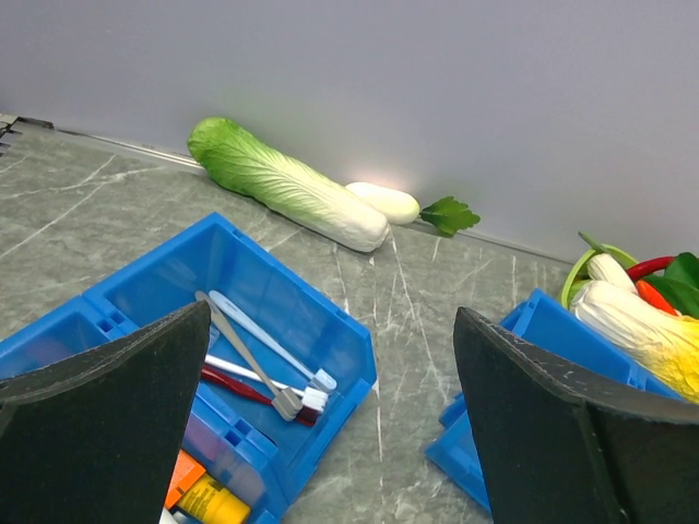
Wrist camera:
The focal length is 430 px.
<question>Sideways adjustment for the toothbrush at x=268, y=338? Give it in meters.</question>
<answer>left 0.088</answer>
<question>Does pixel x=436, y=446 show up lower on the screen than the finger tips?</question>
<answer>yes</answer>
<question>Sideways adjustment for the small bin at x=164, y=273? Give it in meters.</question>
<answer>left 0.175</answer>
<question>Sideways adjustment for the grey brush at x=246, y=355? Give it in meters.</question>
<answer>left 0.106</answer>
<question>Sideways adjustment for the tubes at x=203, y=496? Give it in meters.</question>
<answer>left 0.115</answer>
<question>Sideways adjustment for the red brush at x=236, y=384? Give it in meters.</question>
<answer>left 0.111</answer>
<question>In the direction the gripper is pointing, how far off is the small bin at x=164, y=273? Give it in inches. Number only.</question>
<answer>6.9</answer>
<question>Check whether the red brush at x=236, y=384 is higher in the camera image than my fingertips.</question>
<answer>no</answer>
